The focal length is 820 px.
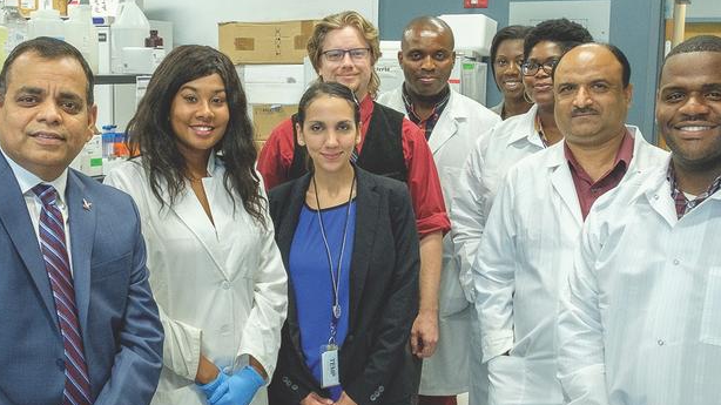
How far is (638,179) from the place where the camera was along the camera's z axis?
161 cm

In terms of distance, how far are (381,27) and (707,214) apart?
3.98 metres

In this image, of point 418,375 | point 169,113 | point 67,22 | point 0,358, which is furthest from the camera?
point 67,22

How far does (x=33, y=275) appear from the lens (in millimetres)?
1345

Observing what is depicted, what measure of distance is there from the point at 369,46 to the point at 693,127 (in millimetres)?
1205

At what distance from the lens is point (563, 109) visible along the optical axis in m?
2.00

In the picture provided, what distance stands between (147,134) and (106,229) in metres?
0.37

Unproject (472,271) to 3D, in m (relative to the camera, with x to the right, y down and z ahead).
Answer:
(0.29, 0.18, 2.14)

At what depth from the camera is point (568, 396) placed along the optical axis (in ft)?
5.37

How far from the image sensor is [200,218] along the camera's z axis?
178 centimetres

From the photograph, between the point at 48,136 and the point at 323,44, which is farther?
the point at 323,44

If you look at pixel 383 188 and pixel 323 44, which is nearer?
pixel 383 188

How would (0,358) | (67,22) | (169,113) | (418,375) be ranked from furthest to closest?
(67,22) → (418,375) → (169,113) → (0,358)

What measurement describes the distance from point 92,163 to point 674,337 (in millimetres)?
2110

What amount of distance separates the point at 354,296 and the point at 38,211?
0.78 metres

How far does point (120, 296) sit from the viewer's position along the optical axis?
1502 millimetres

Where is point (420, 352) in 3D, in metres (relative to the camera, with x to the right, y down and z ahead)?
(0.16, 0.39, 2.16)

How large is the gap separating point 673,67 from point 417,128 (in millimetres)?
956

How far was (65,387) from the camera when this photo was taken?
4.56 ft

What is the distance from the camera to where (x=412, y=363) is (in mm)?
2119

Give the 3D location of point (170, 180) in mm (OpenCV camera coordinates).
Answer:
(-415, -49, 1772)

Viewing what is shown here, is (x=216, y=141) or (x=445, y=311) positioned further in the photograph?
(x=445, y=311)

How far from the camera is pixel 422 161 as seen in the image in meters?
2.31
